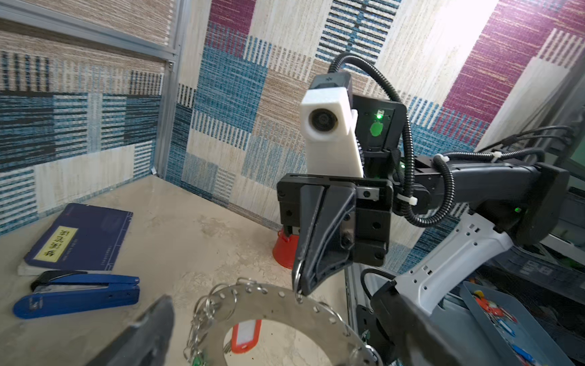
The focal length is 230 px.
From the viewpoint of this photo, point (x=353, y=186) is 18.9 centimetres away.
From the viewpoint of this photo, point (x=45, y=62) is 40.0 centimetres away.
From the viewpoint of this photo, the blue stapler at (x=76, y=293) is 34.8 centimetres away.
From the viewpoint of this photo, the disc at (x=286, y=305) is 13.7 centimetres away.
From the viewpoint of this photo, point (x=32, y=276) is 36.8 centimetres away.
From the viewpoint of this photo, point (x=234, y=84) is 68.7 centimetres away.
